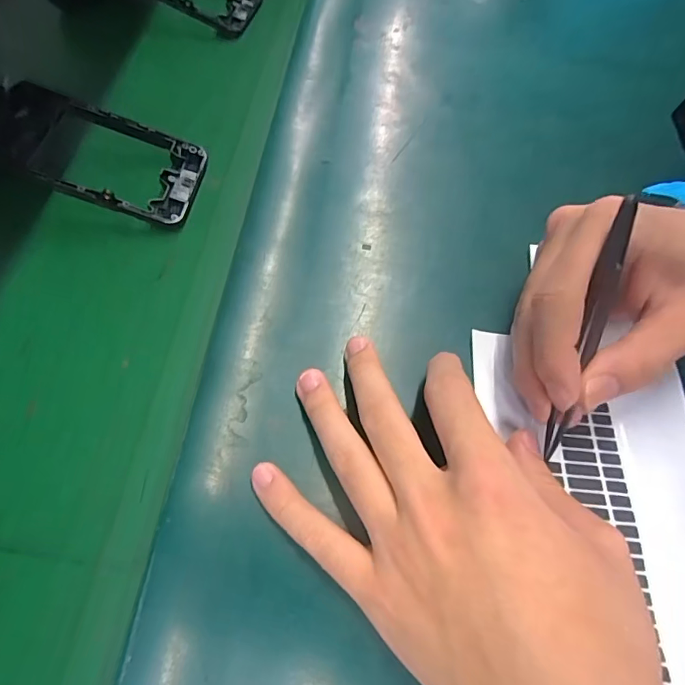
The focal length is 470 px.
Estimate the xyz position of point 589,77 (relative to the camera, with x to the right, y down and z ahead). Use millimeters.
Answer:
(189, -204, 396)

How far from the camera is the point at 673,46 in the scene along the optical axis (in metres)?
0.424

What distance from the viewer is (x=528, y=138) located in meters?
0.343

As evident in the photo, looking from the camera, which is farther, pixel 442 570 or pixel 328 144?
pixel 328 144

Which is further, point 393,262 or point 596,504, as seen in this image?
point 393,262

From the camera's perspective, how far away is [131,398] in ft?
0.756

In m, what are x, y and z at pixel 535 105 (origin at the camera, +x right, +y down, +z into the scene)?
(0.139, -0.172, 0.368)

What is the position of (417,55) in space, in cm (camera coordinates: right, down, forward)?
(5.5, -21.9, 38.1)

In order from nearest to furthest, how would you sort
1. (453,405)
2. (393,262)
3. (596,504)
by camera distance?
(453,405) < (596,504) < (393,262)

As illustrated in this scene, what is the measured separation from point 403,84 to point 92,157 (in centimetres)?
22.9

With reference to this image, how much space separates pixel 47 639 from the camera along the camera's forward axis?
173mm

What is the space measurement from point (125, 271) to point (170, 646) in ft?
0.645

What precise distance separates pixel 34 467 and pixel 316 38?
36.3 centimetres

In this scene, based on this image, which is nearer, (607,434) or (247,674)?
(247,674)

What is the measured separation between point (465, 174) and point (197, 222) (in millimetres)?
176

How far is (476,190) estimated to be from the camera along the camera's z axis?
315 mm

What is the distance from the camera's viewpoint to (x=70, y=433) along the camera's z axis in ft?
0.724

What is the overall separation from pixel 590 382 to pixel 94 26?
1.628 feet

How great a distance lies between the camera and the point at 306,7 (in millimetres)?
398

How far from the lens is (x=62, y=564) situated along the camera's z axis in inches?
7.39

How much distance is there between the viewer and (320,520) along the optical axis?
18.6 cm

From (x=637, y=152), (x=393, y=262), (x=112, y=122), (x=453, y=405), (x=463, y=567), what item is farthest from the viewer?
(x=637, y=152)
